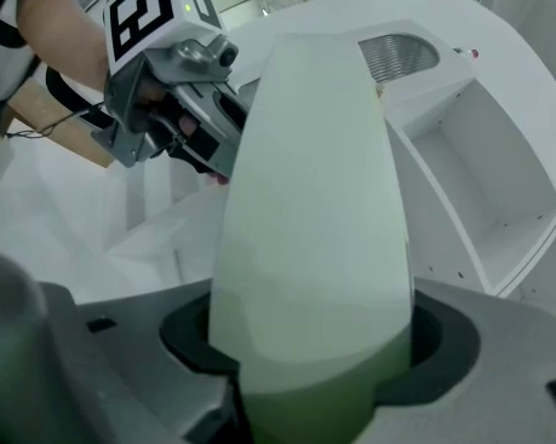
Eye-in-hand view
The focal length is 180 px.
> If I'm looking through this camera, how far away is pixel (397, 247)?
6.5cm.
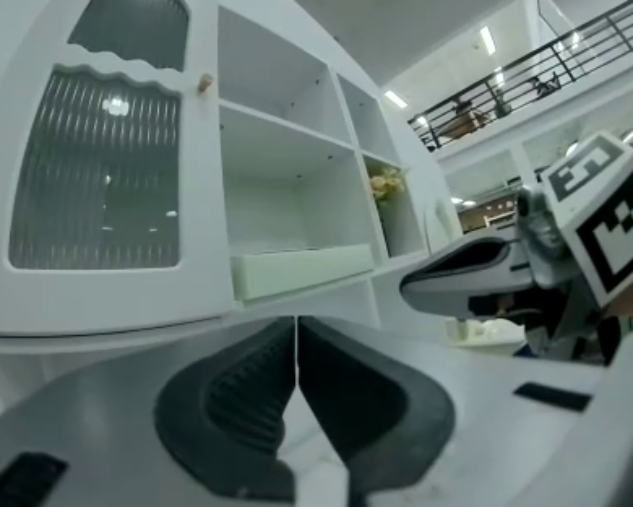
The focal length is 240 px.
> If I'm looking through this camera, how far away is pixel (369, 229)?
60.0cm.
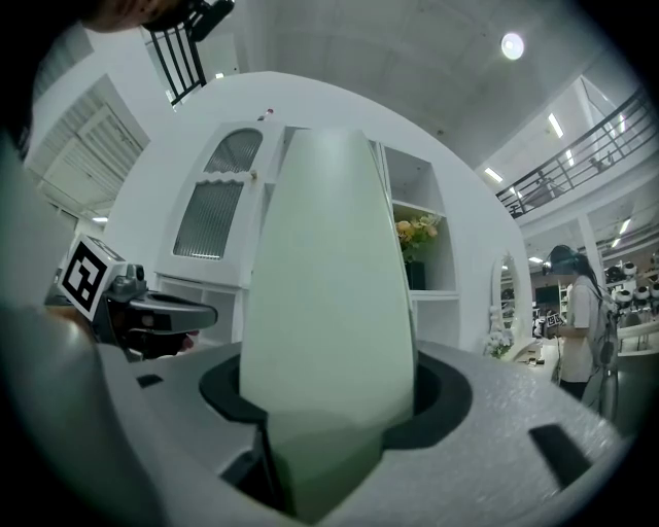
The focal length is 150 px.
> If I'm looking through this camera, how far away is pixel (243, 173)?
41.4cm.
